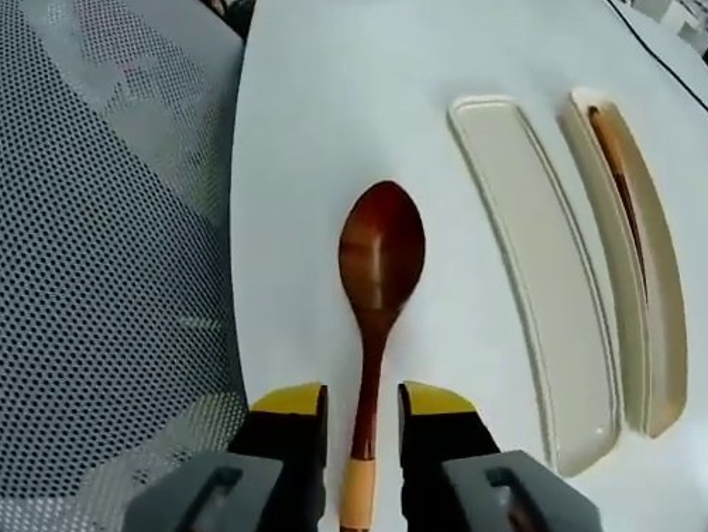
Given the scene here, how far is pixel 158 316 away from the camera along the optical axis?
0.421ft

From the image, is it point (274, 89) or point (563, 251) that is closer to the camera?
point (563, 251)

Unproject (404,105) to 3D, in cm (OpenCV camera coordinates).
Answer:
(3.2, -10.2, 16.8)

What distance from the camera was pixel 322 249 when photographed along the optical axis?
151 millimetres

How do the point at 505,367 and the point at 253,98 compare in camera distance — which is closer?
the point at 505,367

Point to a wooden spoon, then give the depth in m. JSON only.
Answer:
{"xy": [378, 292], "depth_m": 0.131}

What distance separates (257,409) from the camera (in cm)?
8.6

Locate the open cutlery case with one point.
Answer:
(624, 247)

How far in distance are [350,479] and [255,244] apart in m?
0.130

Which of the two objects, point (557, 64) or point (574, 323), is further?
point (557, 64)

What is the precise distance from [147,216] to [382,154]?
0.136 m

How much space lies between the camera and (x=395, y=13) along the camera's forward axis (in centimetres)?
19.8

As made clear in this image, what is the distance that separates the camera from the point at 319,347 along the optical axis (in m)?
0.139

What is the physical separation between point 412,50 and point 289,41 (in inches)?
4.12

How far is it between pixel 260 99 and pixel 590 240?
0.779 ft

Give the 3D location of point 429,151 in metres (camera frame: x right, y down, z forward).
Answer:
(0.043, -0.065, 0.159)

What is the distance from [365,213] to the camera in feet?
0.429

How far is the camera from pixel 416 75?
0.175 m

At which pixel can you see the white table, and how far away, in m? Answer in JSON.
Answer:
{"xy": [313, 92], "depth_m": 0.178}

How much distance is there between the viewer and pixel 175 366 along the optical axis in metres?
0.130
